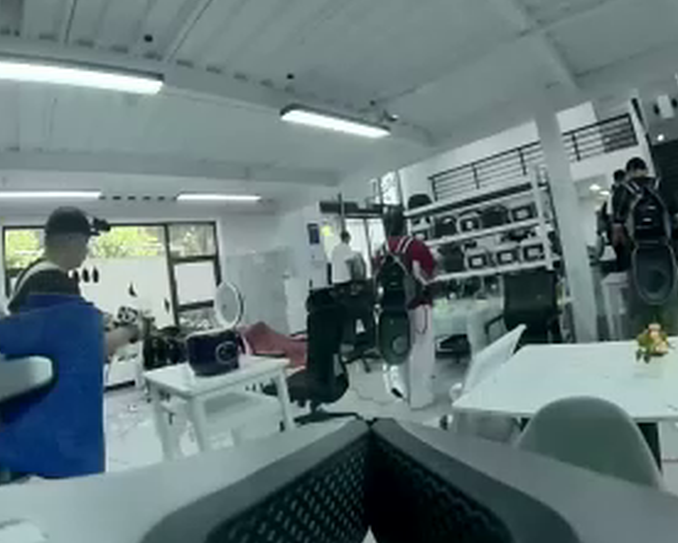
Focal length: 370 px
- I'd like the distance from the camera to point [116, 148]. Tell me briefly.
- Seen from the camera, point [116, 148] lies at a depth of 3.71 m.
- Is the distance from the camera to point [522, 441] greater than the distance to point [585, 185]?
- no
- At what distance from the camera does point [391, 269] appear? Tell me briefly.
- Point [391, 269] has a depth from the camera of 2.86 m.
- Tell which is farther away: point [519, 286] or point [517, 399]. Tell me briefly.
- Of the two, point [519, 286] and point [517, 399], the farther is point [519, 286].
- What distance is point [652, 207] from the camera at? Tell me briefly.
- The estimated depth of point [652, 207] from the camera is 2.31 m.
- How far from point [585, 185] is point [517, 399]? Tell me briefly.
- Point [585, 185] lies at a distance from point [517, 399] of about 8.99 m.
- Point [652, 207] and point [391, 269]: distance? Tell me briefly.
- Between point [652, 207] and point [391, 269], the distance is 2.15 m.
